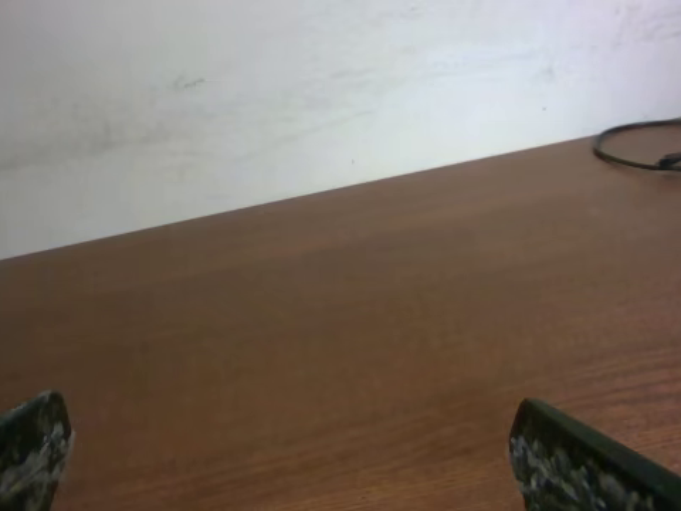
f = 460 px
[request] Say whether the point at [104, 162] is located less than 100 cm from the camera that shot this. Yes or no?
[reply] yes
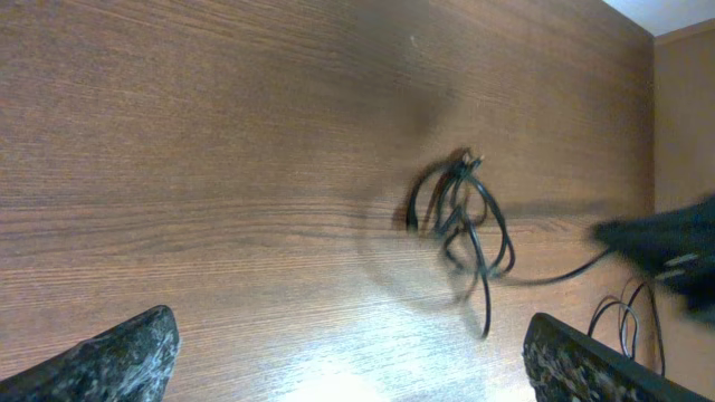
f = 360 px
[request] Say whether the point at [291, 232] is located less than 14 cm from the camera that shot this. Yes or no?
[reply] no
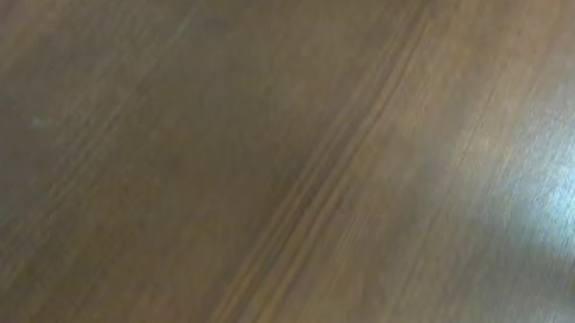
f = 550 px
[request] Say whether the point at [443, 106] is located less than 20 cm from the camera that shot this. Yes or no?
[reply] no
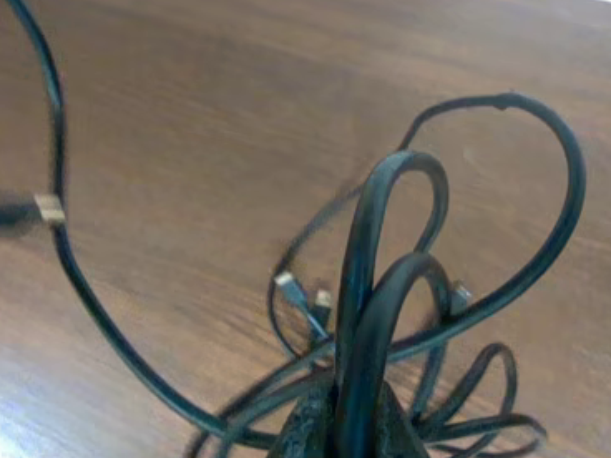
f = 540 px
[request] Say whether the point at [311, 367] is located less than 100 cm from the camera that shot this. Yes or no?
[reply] yes
